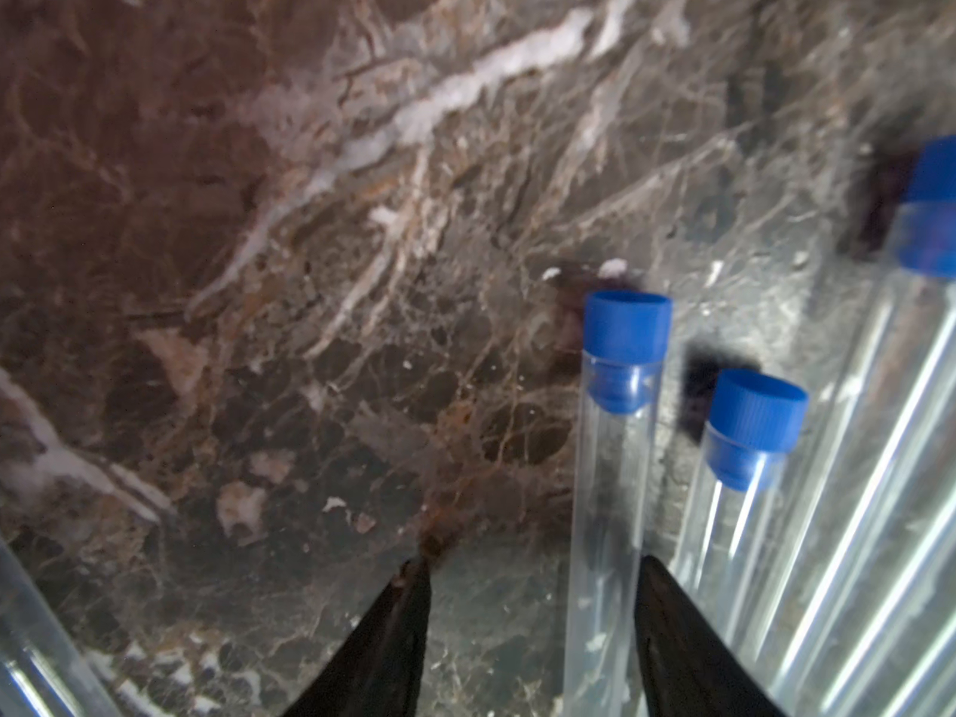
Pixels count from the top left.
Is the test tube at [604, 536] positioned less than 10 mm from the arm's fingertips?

No

